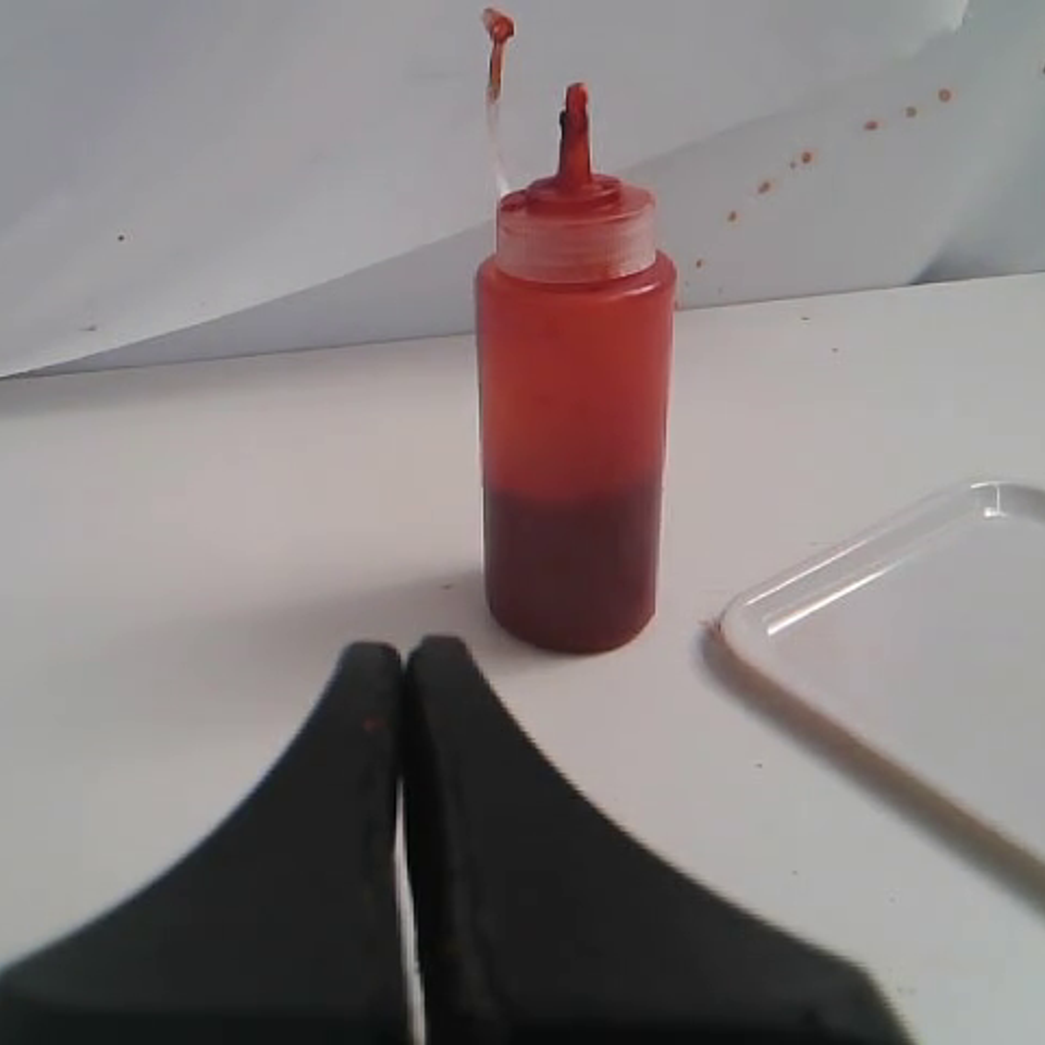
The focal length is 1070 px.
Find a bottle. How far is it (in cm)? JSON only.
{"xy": [578, 288], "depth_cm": 34.2}
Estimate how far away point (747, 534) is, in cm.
46.7
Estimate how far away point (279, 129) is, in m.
0.580
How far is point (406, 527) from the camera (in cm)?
49.0
